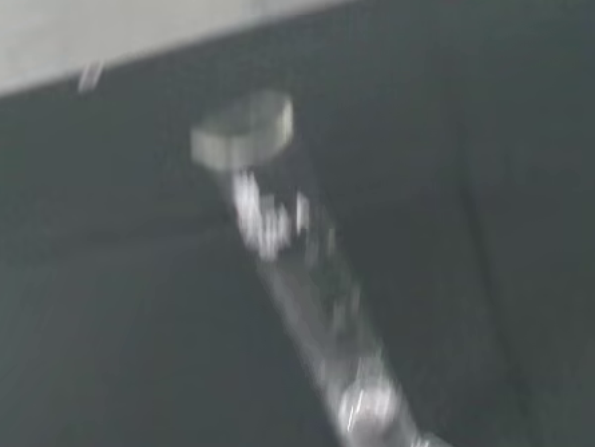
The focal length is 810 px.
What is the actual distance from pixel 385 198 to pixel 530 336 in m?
0.159

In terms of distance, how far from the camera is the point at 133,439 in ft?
1.384

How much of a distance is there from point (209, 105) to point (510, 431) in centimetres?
44.5

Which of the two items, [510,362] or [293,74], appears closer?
[510,362]

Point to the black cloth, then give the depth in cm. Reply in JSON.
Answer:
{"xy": [58, 398], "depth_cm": 46.7}

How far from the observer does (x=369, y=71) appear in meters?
0.678

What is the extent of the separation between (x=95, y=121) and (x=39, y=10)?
120.0 cm

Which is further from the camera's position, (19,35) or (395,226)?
(19,35)

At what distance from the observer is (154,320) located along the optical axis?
0.497m

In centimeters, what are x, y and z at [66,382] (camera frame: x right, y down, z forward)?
(-13.3, 9.2, 47.6)

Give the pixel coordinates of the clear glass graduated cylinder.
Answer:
(325,343)

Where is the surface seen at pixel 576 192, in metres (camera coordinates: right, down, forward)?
(0.163, -0.018, 0.473)

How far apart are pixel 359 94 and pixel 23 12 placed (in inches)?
54.74

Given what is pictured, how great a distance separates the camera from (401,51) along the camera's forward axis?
2.263 ft

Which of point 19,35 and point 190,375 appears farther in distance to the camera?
point 19,35

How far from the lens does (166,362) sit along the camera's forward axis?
463mm

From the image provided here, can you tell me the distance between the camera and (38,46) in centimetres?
187.8

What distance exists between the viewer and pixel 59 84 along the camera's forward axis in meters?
0.855

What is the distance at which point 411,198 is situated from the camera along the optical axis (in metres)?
0.517
